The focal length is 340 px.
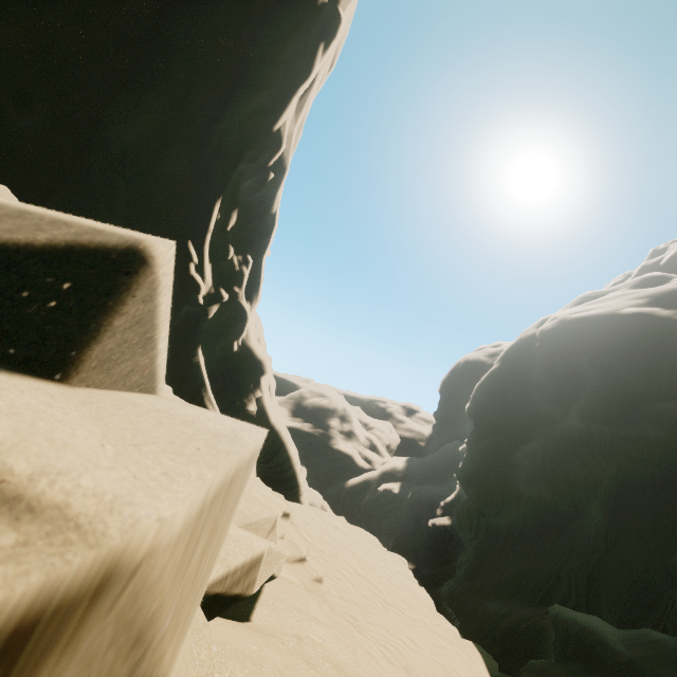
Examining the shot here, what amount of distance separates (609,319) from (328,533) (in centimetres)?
2756

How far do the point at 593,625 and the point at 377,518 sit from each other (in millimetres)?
52232

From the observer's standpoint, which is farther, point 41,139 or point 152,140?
point 152,140

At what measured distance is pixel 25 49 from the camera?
24.6ft

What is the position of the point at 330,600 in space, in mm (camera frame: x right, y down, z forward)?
(-197, 6508, 8414)

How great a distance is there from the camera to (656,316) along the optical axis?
25.0 meters

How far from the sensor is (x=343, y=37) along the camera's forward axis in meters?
13.6

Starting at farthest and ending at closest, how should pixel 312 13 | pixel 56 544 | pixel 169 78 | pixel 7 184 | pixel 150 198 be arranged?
pixel 150 198, pixel 312 13, pixel 169 78, pixel 7 184, pixel 56 544

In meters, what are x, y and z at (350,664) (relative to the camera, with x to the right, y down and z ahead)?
(0.09, 2.55, 2.64)

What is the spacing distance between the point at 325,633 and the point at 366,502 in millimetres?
70721

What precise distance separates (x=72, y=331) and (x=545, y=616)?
29997mm

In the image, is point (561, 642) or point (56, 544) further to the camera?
point (561, 642)

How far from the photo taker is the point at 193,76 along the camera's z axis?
979 cm

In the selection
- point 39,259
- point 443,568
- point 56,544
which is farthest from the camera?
point 443,568

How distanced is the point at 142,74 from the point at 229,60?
8.40 ft

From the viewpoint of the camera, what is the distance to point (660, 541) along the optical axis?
18.2 meters

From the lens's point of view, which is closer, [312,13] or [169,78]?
[169,78]

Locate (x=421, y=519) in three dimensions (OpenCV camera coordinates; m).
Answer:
(12.39, 27.06, 50.50)

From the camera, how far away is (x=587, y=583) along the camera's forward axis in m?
20.5

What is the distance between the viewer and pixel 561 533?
2533cm

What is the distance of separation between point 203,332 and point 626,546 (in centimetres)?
2717

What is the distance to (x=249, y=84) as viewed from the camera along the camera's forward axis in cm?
1098

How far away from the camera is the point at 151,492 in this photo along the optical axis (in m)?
0.31
